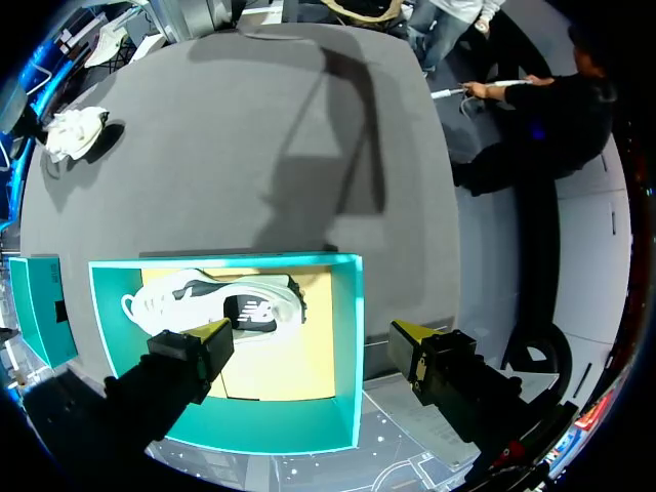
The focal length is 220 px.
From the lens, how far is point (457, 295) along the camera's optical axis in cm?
39.7

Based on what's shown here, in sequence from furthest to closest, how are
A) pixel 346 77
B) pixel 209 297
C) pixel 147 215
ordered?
pixel 346 77
pixel 147 215
pixel 209 297

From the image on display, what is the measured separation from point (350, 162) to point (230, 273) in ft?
0.914

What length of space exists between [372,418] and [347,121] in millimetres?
626

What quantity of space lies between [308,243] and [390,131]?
0.903ft

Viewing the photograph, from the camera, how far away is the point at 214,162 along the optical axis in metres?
0.330

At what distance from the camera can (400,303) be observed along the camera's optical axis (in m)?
0.375

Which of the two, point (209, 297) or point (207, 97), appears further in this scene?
point (207, 97)

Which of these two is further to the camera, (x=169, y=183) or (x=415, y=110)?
(x=415, y=110)

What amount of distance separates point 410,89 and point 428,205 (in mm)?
293

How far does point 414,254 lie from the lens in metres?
0.379

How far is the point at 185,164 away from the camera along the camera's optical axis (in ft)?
1.056

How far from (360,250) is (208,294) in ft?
0.808

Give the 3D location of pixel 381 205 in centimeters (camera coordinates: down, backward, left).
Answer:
(-7.1, -37.1, -10.8)

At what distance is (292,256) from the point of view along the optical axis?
8.66 inches

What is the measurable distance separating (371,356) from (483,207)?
1.590 meters

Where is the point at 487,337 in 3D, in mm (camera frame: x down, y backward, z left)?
(803, -1344, -1443)

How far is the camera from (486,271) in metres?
1.326

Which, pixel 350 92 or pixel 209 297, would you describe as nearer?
pixel 209 297

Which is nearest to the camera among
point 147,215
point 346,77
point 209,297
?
point 209,297

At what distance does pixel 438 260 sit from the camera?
0.388 metres

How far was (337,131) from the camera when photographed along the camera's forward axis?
36.1 centimetres

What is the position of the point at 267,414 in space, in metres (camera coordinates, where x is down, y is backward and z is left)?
(0.301, -0.290, 0.096)
